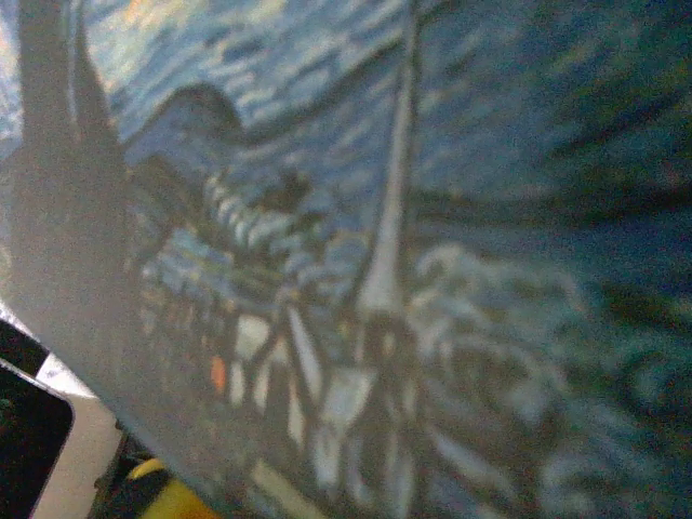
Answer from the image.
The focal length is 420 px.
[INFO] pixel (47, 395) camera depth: 13 centimetres.
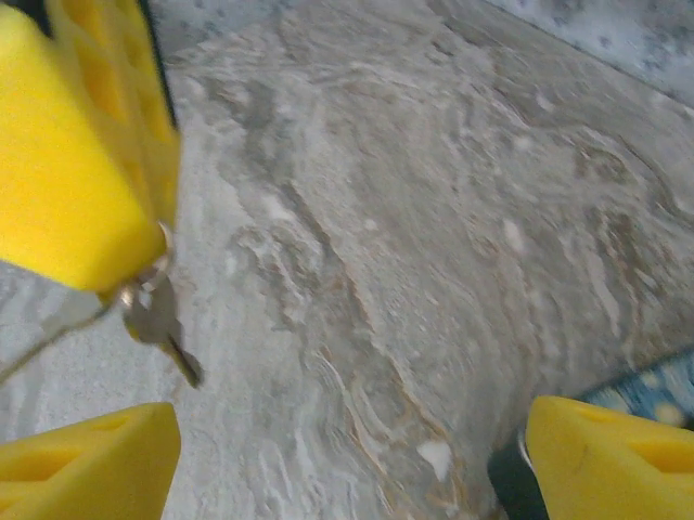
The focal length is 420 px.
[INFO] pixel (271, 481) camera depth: 25 centimetres.
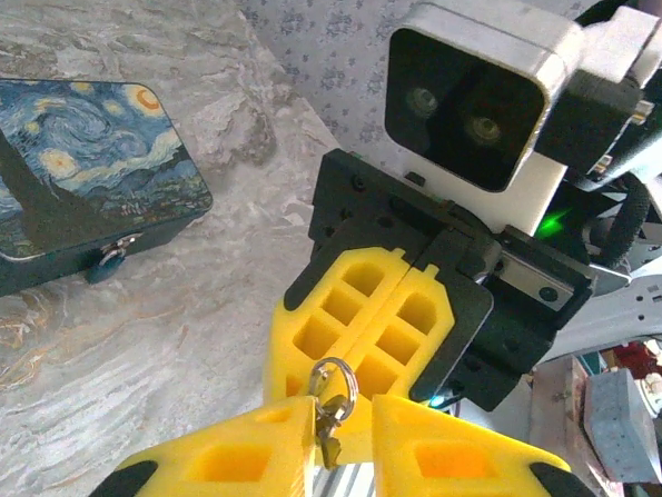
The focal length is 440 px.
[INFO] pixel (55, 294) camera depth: 33 centimetres.
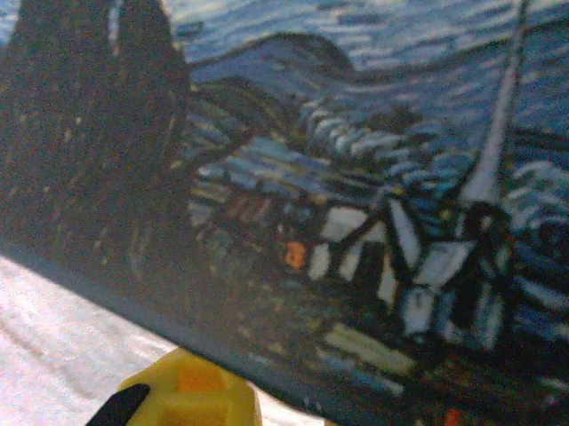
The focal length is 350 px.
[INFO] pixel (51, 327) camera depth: 24 centimetres.
